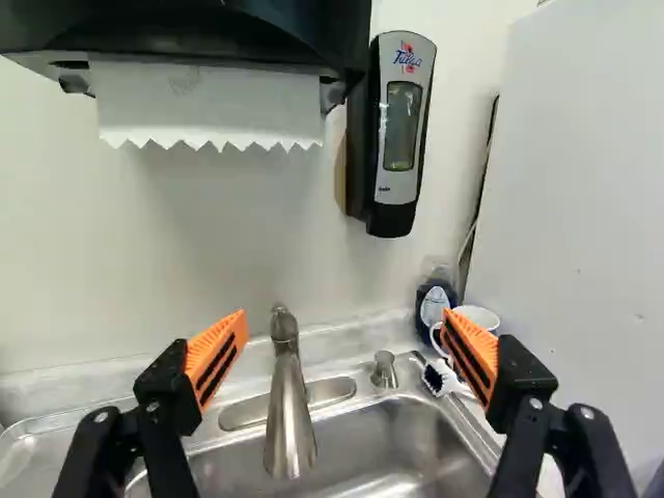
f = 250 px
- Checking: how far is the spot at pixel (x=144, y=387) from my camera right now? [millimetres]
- Looks like 103 millimetres.
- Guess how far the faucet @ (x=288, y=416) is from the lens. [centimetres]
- Roughly 24.0 centimetres from the viewpoint.
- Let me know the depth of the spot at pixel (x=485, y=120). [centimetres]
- Its depth is about 50.0 centimetres.
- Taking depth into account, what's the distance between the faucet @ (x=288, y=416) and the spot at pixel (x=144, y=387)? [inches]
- roughly 6.7 inches
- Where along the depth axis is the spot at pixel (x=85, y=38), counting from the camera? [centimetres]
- Estimated at 16.8 centimetres.
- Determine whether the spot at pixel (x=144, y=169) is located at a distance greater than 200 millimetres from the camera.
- Yes.
